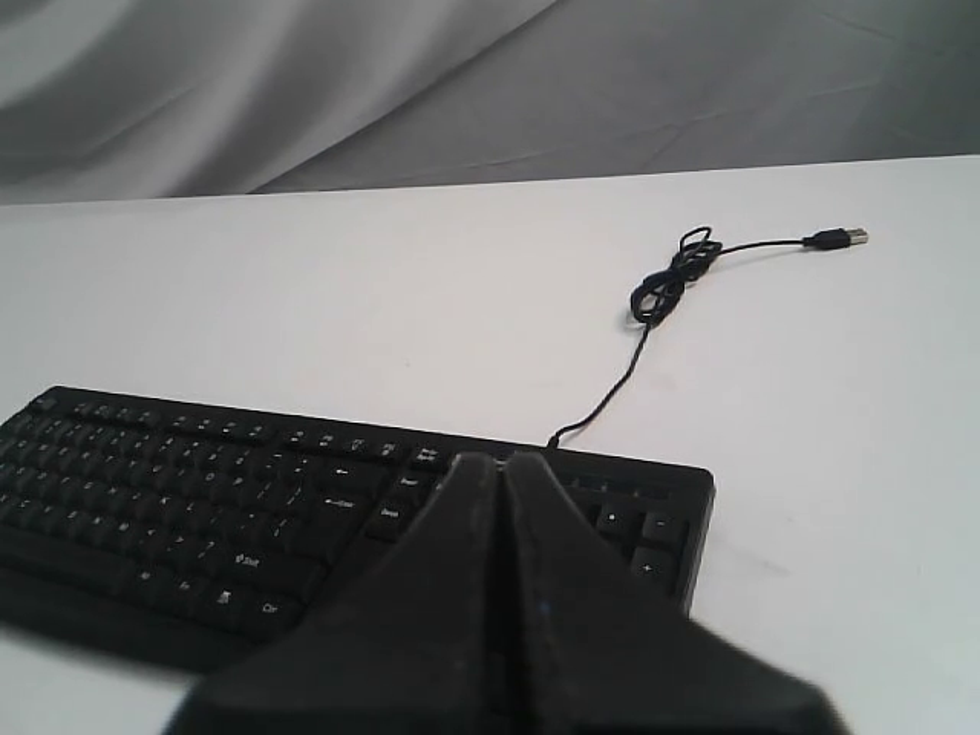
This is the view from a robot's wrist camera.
<question>What forward advance puts the fingertips level with the keyboard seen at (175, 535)? Report lengths in inches.</question>
<answer>approx. 8.2 inches</answer>
<question>sideways offset the keyboard vs gripper
Report lengths in inches.</question>
<answer>left by 5.9 inches</answer>
